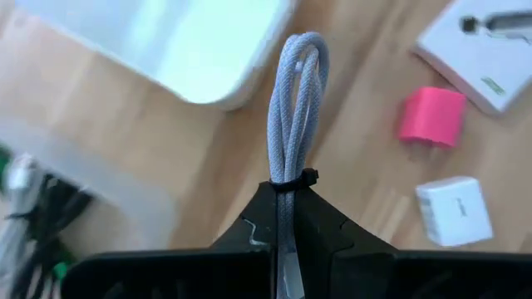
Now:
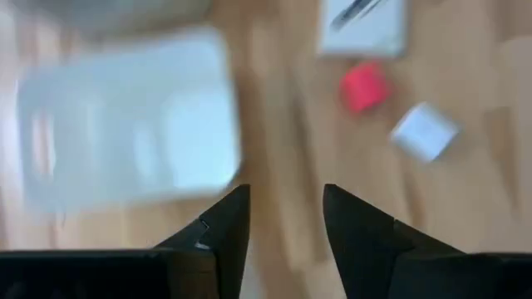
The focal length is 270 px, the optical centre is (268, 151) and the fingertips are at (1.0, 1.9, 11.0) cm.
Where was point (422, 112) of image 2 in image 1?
[467, 191]
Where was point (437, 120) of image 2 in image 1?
[477, 211]
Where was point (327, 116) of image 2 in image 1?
[368, 119]
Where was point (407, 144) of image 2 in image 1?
[426, 210]
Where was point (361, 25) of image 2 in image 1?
[490, 45]
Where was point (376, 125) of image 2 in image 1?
[410, 167]
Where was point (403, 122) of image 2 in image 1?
[441, 186]
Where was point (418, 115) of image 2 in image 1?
[459, 191]
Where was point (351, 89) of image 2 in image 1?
[414, 109]
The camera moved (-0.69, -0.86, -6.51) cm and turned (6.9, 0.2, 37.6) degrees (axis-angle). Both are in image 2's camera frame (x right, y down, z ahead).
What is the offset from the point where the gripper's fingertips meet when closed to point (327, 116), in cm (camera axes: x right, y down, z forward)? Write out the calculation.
Match in image 1: (368, 119)
Lens distortion: small
Without the rotation = (368, 119) rotated by (-6.9, -0.2, -37.6) degrees = (336, 97)
Disparity in y = 97 − 116 = -19 px
Pixels from centre = 97 − 151 = -54 px
Depth = (focal length × move down − pixels from centre × move ahead) / disparity = (270 × (-0.86) − (-54) × (-6.51)) / (-19) = (-232.2 − 351.54) / (-19) = -583.74 / (-19) = 30.7 cm
Right of the camera = (x − centre x) × depth / focal length = (327 − 268) × 30.7 / 270 = 6.7 cm
Down from the camera = (y − centre y) × depth / focal length = (116 − 151) × 30.7 / 270 = -4.0 cm
From the fingertips = (right, down, depth) − fingertips = (6.7, -4.0, 30.7) − (1.0, 1.9, 11.0) = (5.7, -5.9, 19.7) cm
If I closed now, would that point be between the fingertips? no
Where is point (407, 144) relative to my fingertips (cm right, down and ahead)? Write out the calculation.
Match in image 1: (426, 210)
Lens distortion: small
Without the rotation = (426, 210) rotated by (-6.9, -0.2, -37.6) degrees = (440, 132)
Disparity in x = 440 − 407 = 33 px
Pixels from centre = 440 − 268 = 172 px
Depth = (focal length × move right − pixels from centre × move ahead) / disparity = (270 × (-0.69) − 172 × (-6.51)) / 33 = (-186.3 − (-1119.72)) / 33 = 933.42 / 33 = 28.3 cm
Right of the camera = (x − centre x) × depth / focal length = (407 − 268) × 28.3 / 270 = 14.6 cm
Down from the camera = (y − centre y) × depth / focal length = (144 − 151) × 28.3 / 270 = -0.7 cm
From the fingertips = (right, down, depth) − fingertips = (14.6, -0.7, 28.3) − (1.0, 1.9, 11.0) = (13.6, -2.6, 17.3) cm
If I closed now, would that point be between the fingertips? no
